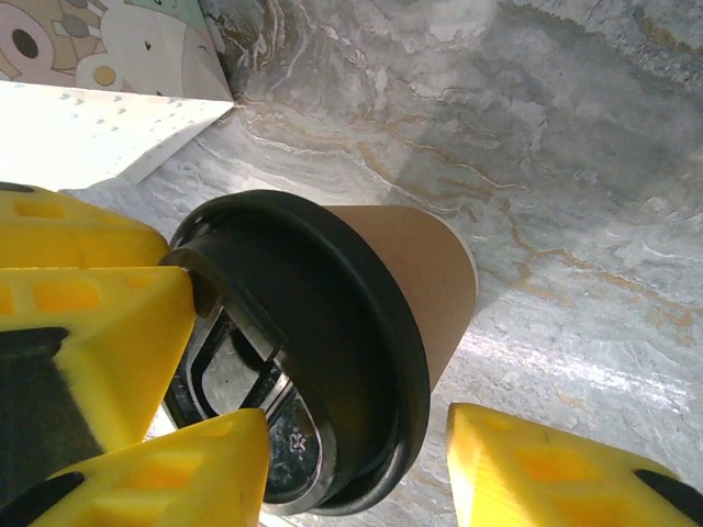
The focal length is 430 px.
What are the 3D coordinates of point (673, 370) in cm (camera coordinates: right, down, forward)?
(10.9, 3.6, 14.4)

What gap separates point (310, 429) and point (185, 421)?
0.166 ft

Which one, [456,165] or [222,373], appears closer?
[222,373]

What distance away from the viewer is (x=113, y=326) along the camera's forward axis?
0.08 metres

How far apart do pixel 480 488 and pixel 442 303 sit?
0.199 feet

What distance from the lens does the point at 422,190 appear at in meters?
0.18

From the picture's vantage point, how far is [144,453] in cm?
7.0

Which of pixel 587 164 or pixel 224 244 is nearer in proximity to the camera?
pixel 224 244

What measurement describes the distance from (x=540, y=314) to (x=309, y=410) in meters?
0.11

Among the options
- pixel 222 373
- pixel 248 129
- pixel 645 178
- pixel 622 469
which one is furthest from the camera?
pixel 248 129

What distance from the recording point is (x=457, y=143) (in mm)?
165

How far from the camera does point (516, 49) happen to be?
0.483 ft

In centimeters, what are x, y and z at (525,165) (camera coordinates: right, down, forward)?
(6.2, -3.6, 15.4)

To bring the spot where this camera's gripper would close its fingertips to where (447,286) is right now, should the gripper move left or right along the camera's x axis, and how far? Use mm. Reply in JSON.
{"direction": "right", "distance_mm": 28}

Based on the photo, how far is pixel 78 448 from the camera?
0.08 meters

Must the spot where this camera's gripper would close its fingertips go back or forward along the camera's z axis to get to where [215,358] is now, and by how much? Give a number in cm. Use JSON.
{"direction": "forward", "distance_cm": 1.7}

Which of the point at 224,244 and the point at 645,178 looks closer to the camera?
the point at 224,244

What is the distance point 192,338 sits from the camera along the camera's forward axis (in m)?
0.11

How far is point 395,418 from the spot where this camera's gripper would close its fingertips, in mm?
8

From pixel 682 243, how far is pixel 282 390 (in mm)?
132

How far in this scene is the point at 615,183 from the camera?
14.1 centimetres

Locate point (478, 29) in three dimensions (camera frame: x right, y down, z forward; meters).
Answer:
(0.045, -0.084, 0.152)

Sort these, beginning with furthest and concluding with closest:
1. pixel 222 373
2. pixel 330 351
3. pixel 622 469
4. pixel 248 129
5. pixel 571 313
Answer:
pixel 248 129 → pixel 571 313 → pixel 222 373 → pixel 330 351 → pixel 622 469

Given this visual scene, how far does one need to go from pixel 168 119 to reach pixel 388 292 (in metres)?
0.17

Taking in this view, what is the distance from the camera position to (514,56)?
148 millimetres

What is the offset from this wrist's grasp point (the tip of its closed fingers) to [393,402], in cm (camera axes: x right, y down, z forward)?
(0.8, -0.6, -0.1)

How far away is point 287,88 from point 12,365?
0.17m
